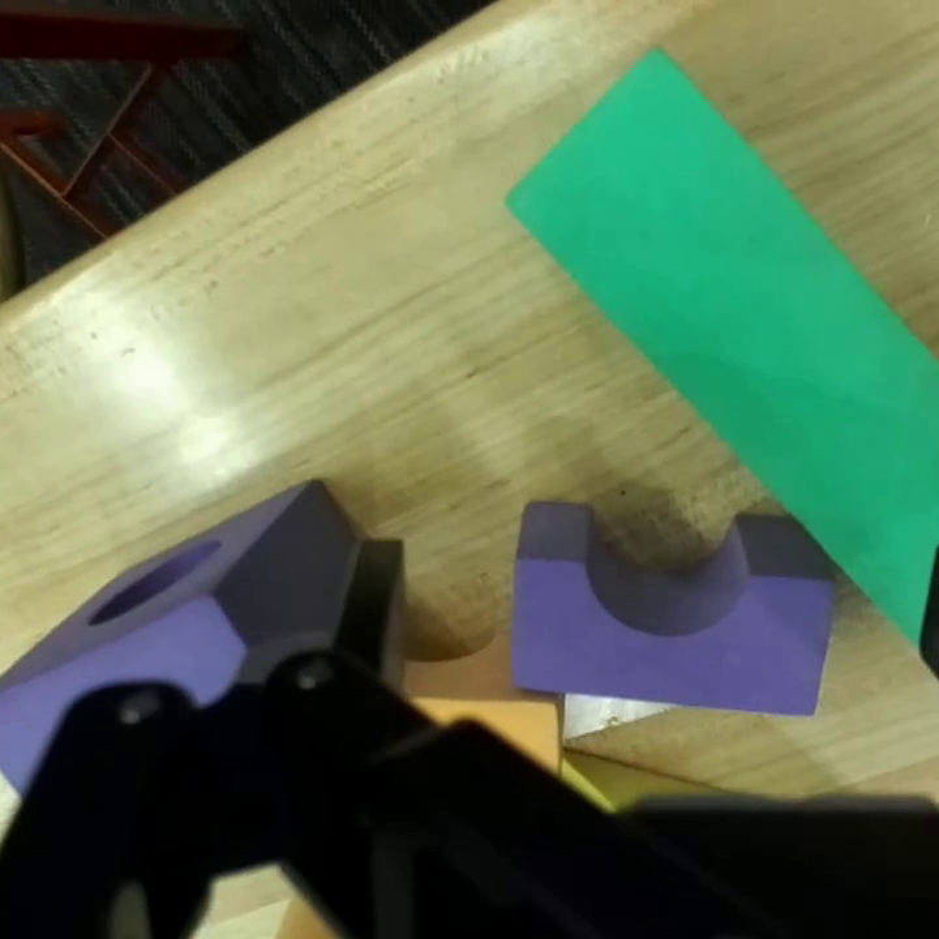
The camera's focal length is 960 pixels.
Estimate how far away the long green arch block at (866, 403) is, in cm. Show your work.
Physical size ≈ 3.6 cm
Edge pixels: (770, 491), (927, 349)
Size in pixels = √((927 − 770)² + (491 − 349)²) = 212 px
Depth = focal length × physical size ÷ size in pixels = 960 × 3.6 ÷ 212 = 16.3 cm
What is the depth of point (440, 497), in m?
0.27
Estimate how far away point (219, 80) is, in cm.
119.7
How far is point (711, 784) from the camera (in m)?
0.29
